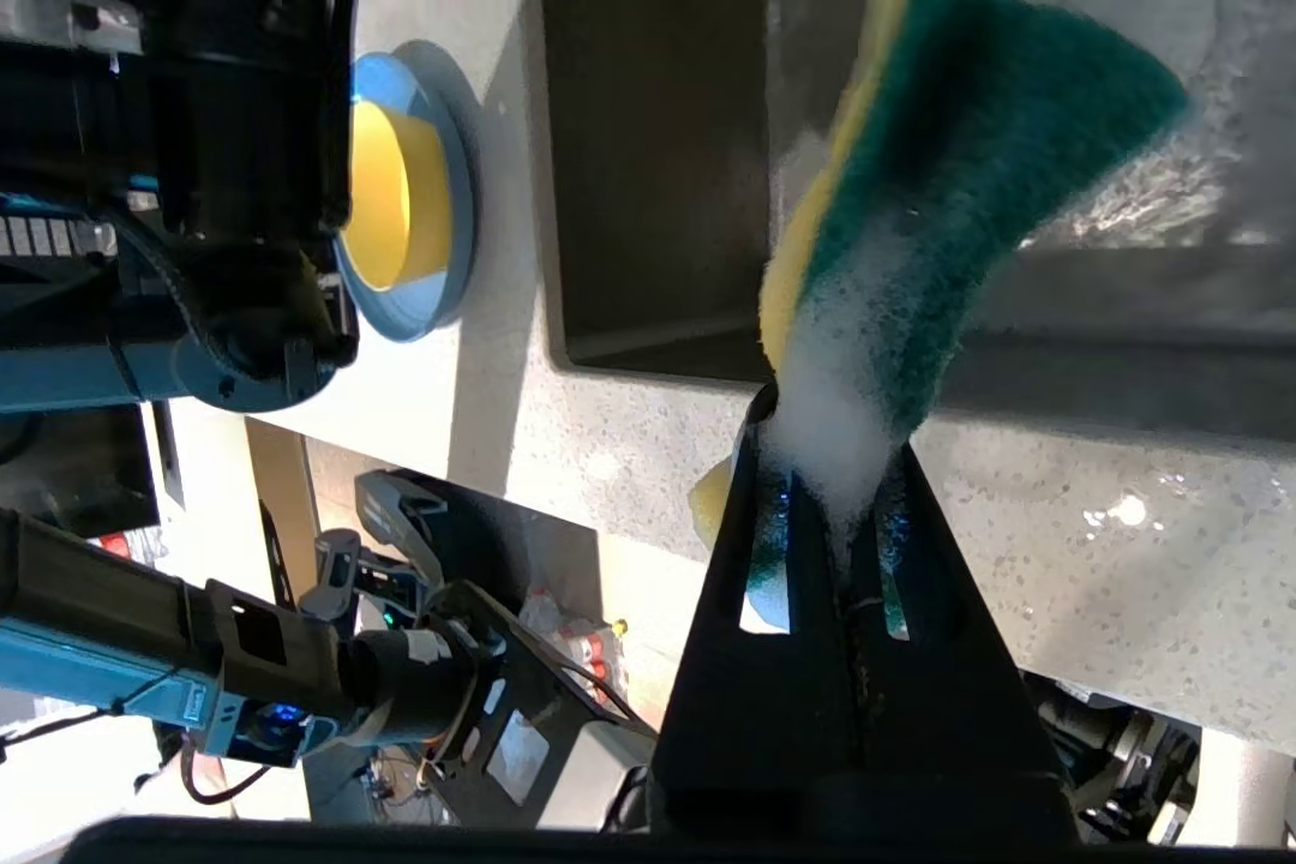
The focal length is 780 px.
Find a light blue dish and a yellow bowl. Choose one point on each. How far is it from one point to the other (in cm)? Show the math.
Light blue dish: at (403, 310), depth ≈ 56.6 cm
Yellow bowl: at (399, 187), depth ≈ 48.0 cm
Gap across the image ≈ 7.2 cm
Depth gap = 56.6 − 48.0 = 8.6 cm
Total distance = √(gap across the image² + depth gap²) = √(7.2² + 8.6²) = 11.2 cm
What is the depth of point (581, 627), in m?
2.103
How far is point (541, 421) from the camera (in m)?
0.513
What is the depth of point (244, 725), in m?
0.480
